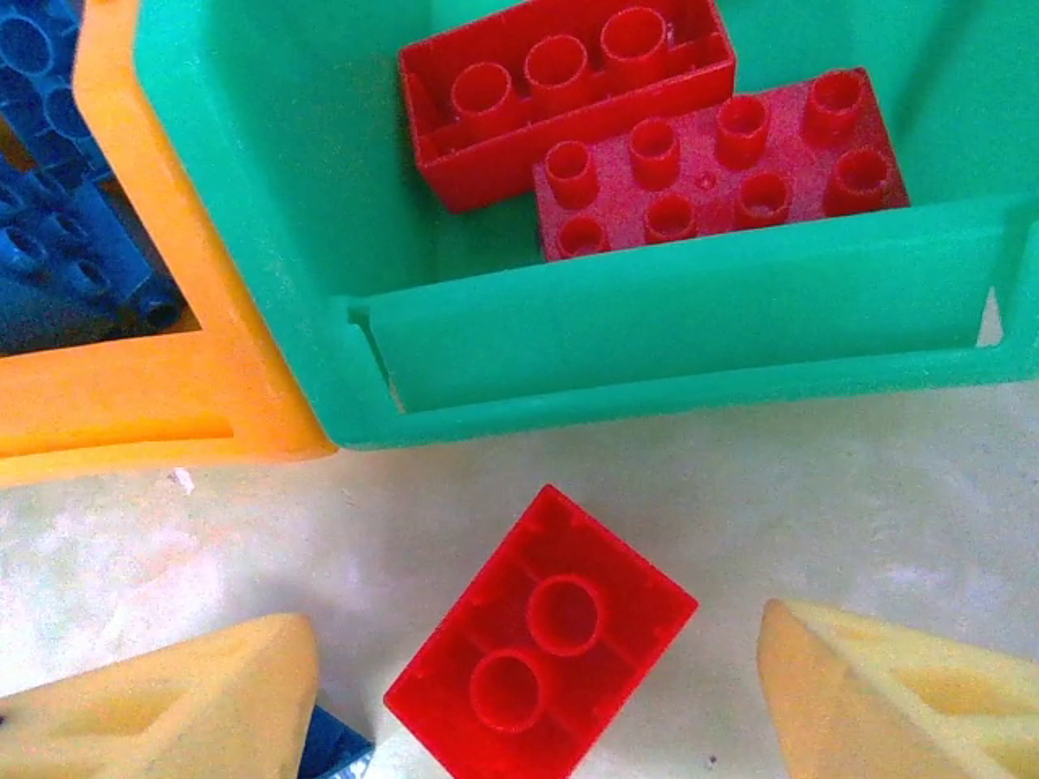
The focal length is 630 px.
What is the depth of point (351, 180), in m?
0.110
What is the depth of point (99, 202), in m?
0.160
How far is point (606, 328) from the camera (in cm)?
9.6
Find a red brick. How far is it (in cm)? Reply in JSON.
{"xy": [539, 638], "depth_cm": 10.6}
